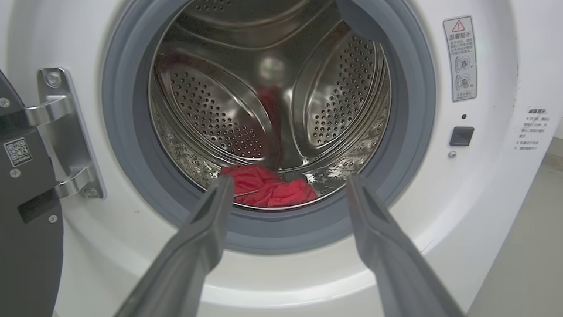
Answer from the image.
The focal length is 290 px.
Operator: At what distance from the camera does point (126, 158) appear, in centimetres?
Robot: 31.2
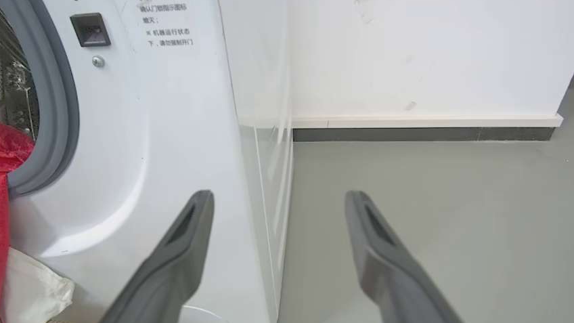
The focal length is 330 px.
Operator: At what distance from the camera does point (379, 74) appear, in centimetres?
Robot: 82.8
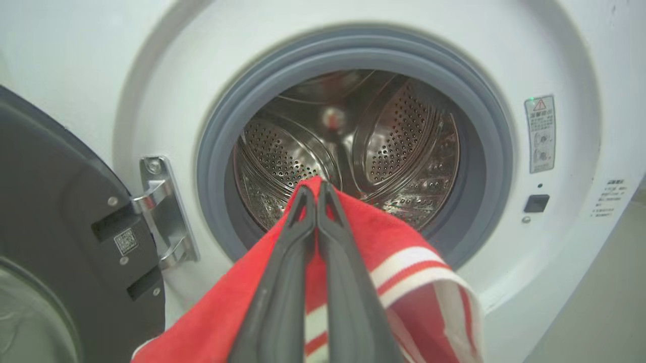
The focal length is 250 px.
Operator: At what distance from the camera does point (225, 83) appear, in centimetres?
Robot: 21.6
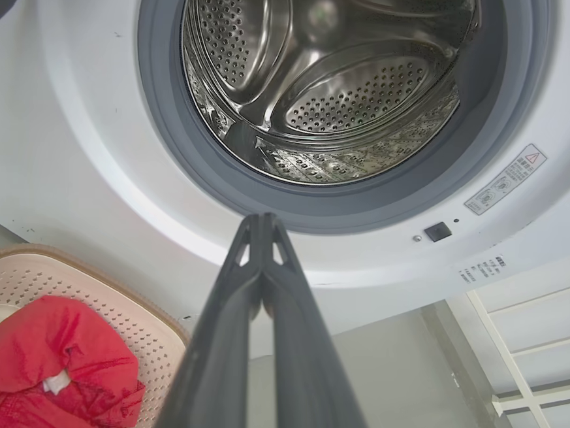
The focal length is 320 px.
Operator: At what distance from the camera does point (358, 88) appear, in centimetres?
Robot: 68.3
